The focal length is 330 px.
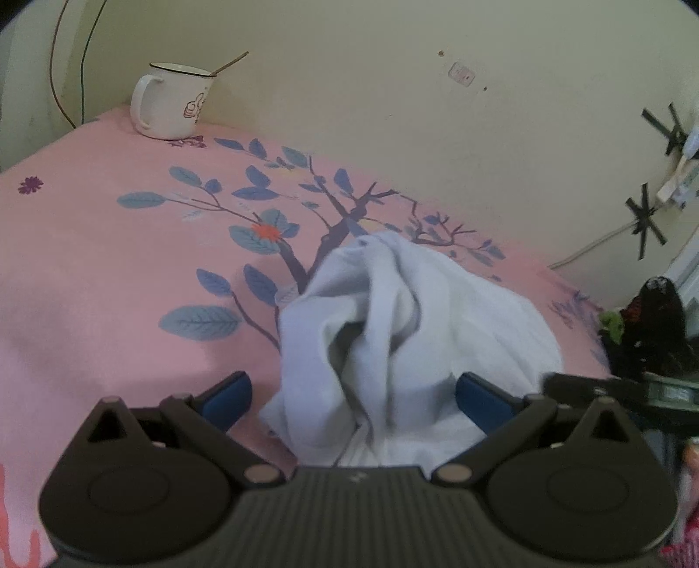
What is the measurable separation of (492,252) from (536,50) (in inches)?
13.20

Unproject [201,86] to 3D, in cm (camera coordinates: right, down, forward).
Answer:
(-17.9, -24.2, 27.9)

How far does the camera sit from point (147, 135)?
279 mm

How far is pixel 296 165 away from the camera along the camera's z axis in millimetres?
391

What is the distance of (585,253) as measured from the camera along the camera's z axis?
52.1cm

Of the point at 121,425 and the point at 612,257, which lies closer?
the point at 121,425

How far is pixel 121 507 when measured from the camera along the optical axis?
39 millimetres

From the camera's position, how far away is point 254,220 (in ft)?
0.833

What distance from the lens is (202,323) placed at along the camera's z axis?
0.162 metres

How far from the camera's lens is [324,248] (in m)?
0.270

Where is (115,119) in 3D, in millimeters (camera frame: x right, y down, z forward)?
(-306, -225, 273)

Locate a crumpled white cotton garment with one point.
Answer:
[406,332]

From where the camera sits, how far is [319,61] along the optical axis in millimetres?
328

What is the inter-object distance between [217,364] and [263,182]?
0.226 m

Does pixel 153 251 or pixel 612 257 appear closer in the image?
pixel 153 251

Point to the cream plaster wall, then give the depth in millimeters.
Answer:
(393,109), 376 millimeters

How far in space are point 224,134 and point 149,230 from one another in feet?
0.802

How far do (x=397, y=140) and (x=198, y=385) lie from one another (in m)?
0.395

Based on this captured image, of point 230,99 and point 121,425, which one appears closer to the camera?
point 121,425
